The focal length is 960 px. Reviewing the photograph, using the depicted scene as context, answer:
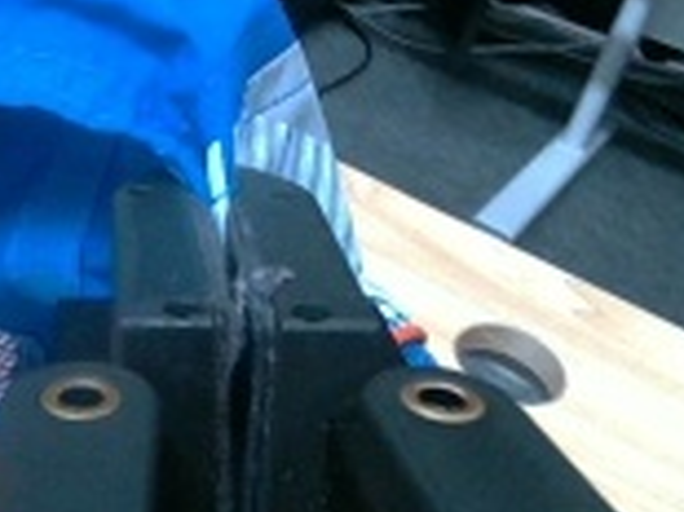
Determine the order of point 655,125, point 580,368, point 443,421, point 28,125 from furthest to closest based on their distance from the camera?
1. point 655,125
2. point 580,368
3. point 28,125
4. point 443,421

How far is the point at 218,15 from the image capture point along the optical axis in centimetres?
11.8

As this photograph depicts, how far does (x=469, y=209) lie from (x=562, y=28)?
58.1 centimetres

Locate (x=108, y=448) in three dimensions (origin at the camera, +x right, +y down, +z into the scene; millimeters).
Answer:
(-16, 13, 64)

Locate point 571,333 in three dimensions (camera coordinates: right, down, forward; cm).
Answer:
(10.5, 3.6, 50.3)

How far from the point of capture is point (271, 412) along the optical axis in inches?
3.19

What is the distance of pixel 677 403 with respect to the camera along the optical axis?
48.3cm

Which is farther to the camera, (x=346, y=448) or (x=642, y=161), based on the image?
(x=642, y=161)

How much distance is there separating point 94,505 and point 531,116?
1.94 metres

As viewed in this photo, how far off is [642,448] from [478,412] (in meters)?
0.40

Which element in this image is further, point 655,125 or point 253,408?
point 655,125

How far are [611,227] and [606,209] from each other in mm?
47

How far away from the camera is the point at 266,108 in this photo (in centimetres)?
13.1

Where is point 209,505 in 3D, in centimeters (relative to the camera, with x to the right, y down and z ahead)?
(-1.1, 2.0, 7.9)

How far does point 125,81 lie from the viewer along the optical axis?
0.11 meters

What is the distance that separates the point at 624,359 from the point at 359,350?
43.8 cm

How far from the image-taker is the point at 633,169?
1.88 meters

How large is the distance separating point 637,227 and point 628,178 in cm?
15.1

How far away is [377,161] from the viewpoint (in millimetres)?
1704

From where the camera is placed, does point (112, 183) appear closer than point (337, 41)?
Yes

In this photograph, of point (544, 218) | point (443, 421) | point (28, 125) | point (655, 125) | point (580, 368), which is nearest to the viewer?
point (443, 421)

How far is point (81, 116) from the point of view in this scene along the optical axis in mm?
105

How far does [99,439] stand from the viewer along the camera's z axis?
0.07 metres
